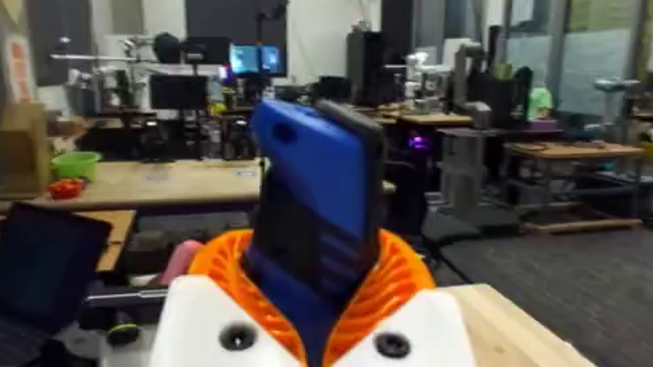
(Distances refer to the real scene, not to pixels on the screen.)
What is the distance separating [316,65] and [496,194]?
3.065 m

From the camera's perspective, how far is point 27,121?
2115mm

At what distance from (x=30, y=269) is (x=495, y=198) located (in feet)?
11.447

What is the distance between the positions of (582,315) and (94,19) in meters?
5.370

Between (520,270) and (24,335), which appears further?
(520,270)

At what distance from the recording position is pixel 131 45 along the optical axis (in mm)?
5288

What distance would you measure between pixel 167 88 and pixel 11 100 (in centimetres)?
170.5

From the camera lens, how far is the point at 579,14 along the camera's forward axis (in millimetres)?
3855

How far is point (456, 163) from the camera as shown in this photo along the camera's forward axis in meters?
3.532

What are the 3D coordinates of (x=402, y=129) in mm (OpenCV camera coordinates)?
(611, -435, 4041)

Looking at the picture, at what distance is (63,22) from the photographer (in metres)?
4.844

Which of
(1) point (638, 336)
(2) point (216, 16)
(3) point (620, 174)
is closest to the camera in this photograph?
(1) point (638, 336)

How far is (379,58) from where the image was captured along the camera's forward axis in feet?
16.793

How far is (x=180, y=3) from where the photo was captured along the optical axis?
18.425 feet

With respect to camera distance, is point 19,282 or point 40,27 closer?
point 19,282

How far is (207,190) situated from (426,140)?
201.6 centimetres

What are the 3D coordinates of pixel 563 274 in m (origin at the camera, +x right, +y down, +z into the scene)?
(1.404, 0.544, 2.970)

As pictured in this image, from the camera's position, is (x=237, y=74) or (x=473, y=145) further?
(x=237, y=74)

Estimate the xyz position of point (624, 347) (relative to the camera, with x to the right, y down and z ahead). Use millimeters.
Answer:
(1327, 734, 2235)

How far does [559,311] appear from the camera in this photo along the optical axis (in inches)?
99.87

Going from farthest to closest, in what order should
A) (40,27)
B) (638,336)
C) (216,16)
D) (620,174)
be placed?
(216,16) > (40,27) > (620,174) > (638,336)

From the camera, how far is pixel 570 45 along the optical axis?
12.808 ft

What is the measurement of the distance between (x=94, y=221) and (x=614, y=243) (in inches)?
141.00
